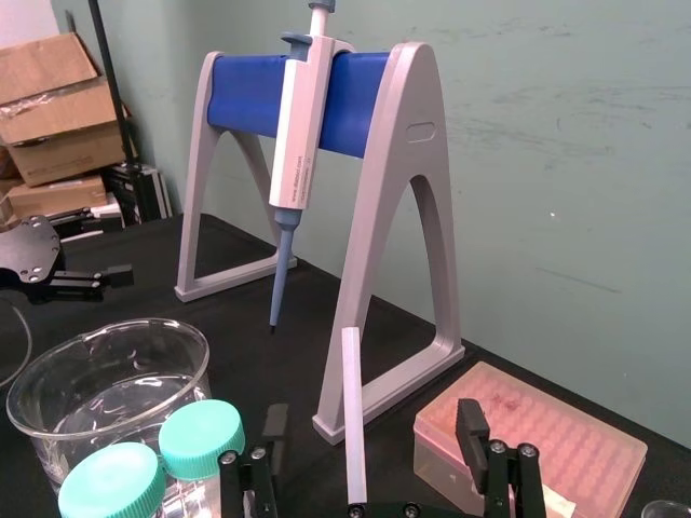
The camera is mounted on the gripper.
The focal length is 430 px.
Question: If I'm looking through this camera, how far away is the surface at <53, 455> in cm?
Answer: roughly 18.4 cm

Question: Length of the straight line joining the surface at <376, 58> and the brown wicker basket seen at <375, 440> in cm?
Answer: no brown wicker basket in view

